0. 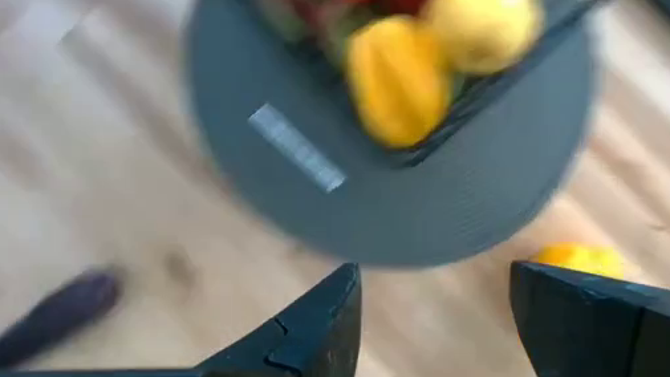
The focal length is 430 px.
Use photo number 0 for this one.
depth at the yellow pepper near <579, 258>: 32.4 centimetres
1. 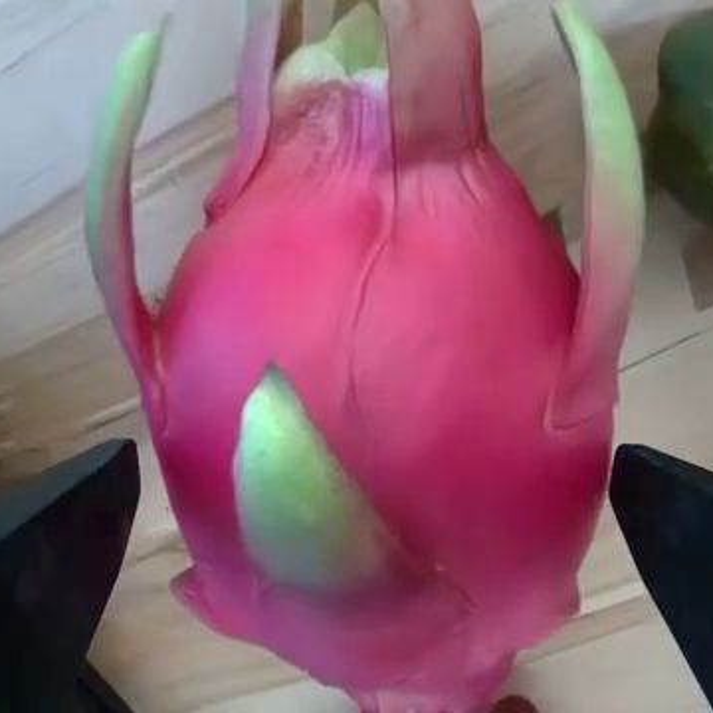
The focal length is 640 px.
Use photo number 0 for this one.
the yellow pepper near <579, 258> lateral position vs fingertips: 12.6 centimetres right
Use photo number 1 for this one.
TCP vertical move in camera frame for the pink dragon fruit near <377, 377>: up
